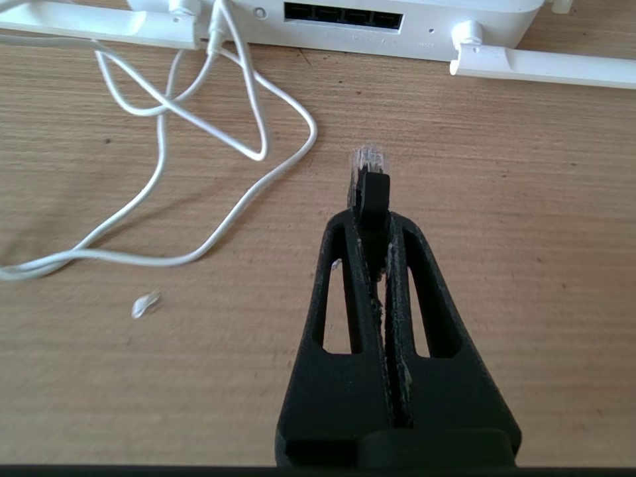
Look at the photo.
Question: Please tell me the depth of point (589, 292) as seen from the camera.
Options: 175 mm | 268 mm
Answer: 175 mm

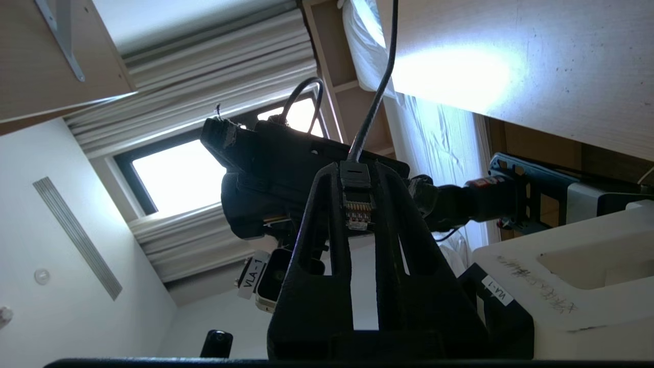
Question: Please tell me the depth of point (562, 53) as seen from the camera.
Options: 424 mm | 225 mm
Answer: 424 mm

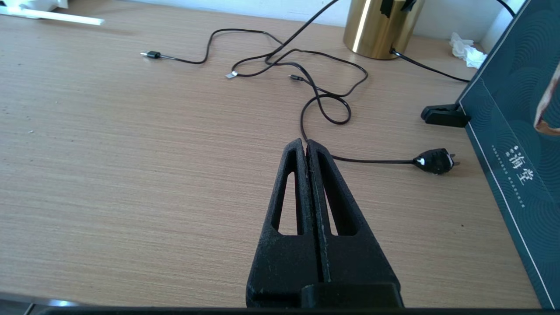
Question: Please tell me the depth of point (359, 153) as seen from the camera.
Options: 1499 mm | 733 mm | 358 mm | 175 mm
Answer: 358 mm

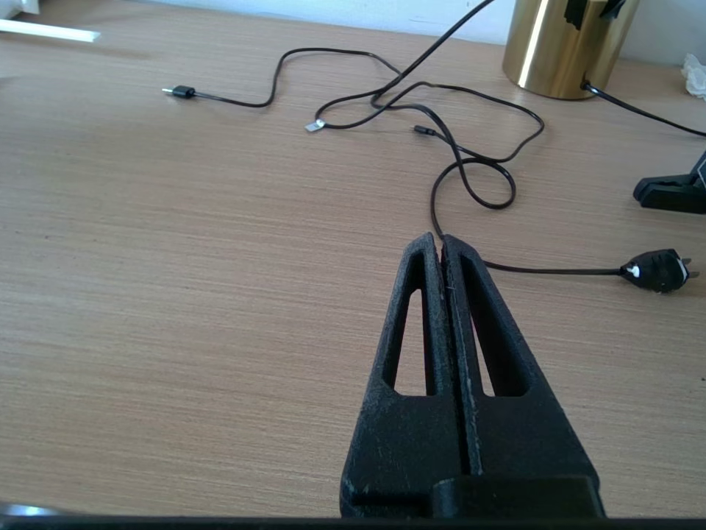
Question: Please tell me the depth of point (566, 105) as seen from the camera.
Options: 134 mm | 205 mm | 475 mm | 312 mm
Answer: 475 mm

